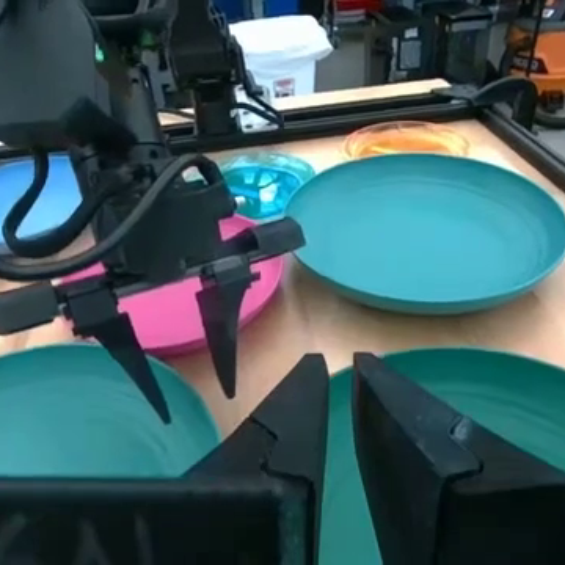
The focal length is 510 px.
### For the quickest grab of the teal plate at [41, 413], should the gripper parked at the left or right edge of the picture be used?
Left

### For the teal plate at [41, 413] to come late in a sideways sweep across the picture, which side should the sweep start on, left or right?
Right

